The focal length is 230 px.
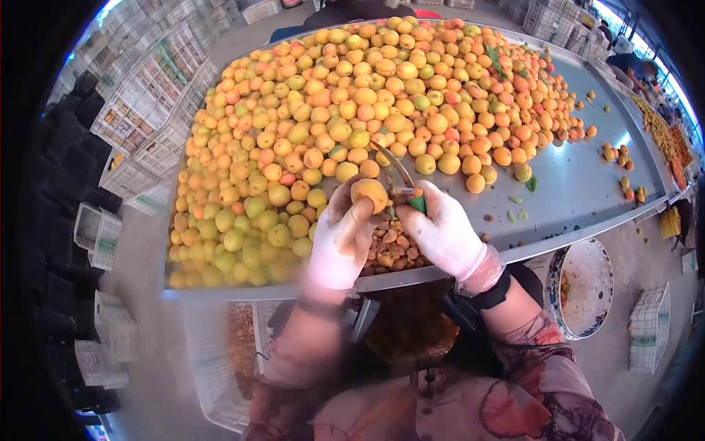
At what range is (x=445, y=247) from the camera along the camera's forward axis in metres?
0.236

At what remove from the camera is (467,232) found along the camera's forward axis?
0.795 feet

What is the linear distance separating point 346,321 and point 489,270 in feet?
0.630

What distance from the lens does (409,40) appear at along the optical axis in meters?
0.422

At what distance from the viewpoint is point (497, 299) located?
230mm

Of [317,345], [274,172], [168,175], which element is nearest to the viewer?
[317,345]

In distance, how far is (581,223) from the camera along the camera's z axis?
0.396 m

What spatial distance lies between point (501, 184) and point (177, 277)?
88.6cm

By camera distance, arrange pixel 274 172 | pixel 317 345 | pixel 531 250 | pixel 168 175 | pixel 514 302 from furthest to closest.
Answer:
pixel 168 175 > pixel 274 172 > pixel 531 250 > pixel 317 345 > pixel 514 302

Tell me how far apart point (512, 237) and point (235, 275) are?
589 millimetres

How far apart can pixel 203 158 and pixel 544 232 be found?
34.85 inches

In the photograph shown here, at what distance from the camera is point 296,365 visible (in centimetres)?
25.9

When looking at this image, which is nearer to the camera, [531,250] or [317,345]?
[317,345]

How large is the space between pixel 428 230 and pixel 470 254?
2.20 inches

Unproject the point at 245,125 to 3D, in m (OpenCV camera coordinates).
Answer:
(-0.323, -0.266, 0.485)

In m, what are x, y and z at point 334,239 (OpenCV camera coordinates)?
(-0.040, 0.014, 0.259)

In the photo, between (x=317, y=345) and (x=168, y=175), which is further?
(x=168, y=175)

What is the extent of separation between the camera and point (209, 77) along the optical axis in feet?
2.272

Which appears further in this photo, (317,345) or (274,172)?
(274,172)

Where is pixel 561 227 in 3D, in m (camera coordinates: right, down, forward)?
(0.472, -0.002, 0.406)

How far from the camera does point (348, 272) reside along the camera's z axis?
28.0cm

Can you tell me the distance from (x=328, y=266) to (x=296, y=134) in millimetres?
350

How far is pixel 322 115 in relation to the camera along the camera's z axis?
0.456 metres
